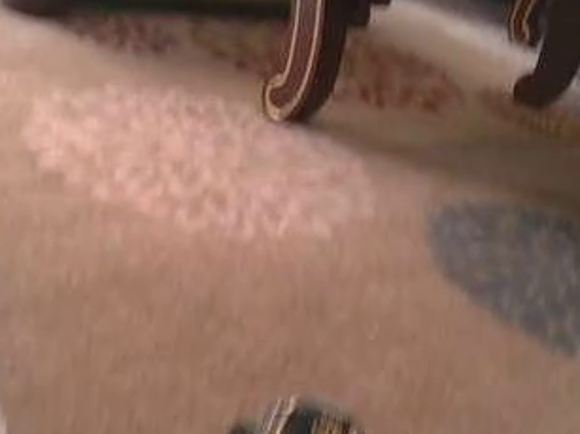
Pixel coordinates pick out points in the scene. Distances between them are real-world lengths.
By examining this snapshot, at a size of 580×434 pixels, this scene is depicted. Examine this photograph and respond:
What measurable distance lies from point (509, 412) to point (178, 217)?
37.9 cm

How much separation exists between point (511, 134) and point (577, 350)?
0.70 meters

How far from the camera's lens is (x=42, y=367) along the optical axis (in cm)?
52.0

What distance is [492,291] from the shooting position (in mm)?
794

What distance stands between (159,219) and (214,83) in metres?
0.51

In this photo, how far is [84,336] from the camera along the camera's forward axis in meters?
0.56

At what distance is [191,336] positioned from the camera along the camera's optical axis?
1.949 ft

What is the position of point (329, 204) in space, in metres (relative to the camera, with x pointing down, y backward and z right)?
(-0.013, -0.897, 0.046)

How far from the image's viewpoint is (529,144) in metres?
1.34

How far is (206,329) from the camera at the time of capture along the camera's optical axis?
0.61m

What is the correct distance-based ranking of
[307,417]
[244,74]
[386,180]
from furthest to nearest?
[244,74] → [386,180] → [307,417]

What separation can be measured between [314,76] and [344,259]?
0.39 meters

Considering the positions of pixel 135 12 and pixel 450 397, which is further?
pixel 135 12

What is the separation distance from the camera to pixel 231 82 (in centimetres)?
125.1

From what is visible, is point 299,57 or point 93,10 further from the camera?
point 93,10

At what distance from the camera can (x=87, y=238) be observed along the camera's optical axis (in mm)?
695

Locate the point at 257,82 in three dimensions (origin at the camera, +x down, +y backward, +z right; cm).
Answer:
(-22.6, -128.7, -5.6)

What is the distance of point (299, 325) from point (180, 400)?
6.18 inches

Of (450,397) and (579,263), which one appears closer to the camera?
(450,397)

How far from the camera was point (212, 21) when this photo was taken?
1589 millimetres

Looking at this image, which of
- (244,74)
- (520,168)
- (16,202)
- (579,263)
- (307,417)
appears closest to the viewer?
(307,417)

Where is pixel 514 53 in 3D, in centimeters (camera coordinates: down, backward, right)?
(-43.7, -207.7, 60.6)

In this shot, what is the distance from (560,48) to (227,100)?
2.482 ft
